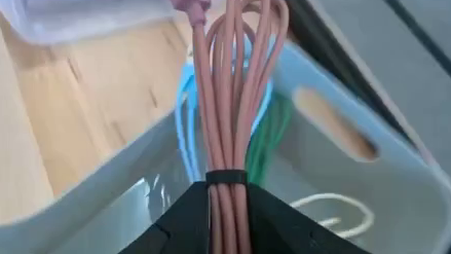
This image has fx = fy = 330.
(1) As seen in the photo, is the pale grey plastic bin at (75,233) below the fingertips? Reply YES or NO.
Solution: YES
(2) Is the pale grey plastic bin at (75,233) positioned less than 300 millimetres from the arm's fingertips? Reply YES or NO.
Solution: YES
